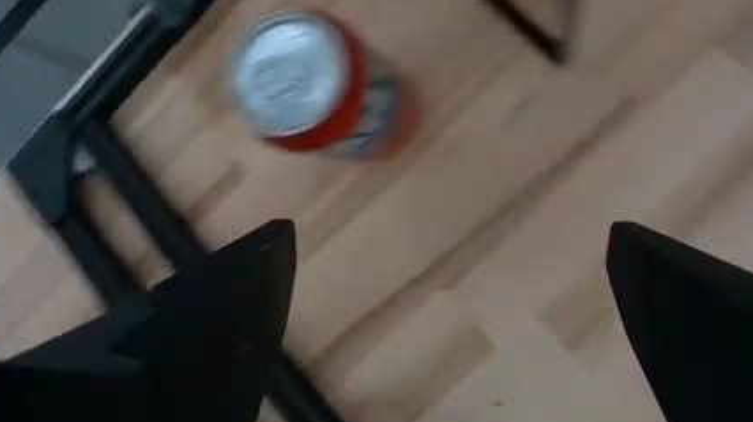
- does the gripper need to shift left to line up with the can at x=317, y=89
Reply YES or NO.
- YES
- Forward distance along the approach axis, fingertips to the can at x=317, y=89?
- I'd say 13.4 cm.
